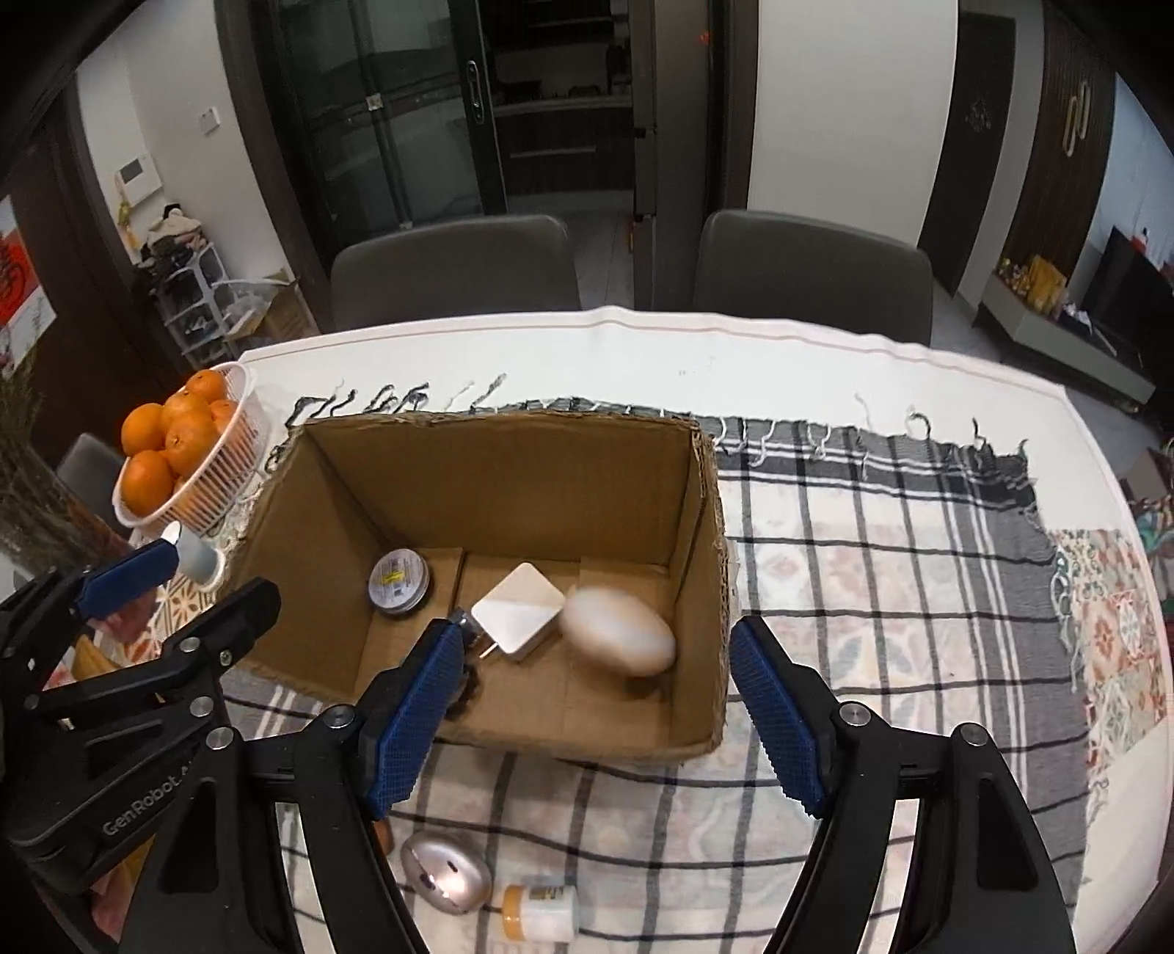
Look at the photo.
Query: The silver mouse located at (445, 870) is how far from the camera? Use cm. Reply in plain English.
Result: In this image, the depth of the silver mouse located at (445, 870) is roughly 19.2cm.
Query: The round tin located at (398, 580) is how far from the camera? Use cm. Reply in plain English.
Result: In this image, the depth of the round tin located at (398, 580) is roughly 29.9cm.
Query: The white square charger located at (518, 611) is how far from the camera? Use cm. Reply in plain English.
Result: In this image, the depth of the white square charger located at (518, 611) is roughly 28.6cm.
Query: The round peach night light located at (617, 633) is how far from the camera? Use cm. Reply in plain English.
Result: In this image, the depth of the round peach night light located at (617, 633) is roughly 25.3cm.
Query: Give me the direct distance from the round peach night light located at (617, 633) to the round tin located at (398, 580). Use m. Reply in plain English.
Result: The distance separating the round peach night light located at (617, 633) and the round tin located at (398, 580) is roughly 0.160m.
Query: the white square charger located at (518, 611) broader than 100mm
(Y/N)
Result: N
